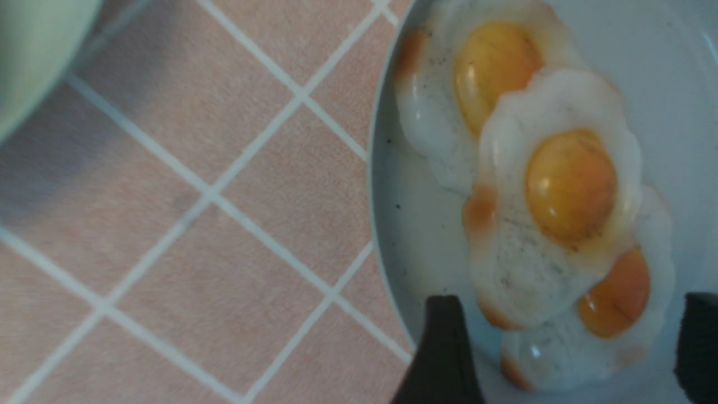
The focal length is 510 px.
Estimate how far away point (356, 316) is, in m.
0.159
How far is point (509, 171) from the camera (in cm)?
16.1
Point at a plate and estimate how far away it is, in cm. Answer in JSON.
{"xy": [647, 40], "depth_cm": 19.8}
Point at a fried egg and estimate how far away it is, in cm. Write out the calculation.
Location: (552, 205)
Endpoints: (526, 327), (580, 70)
Span in pixels = sqrt((580 - 526)^2 + (327 - 70)^2) = 263 px
Real span: about 8.9 cm
Depth = focal length * real span / span in pixels = 510 * 8.9 / 263 = 17.3 cm
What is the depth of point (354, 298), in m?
0.158
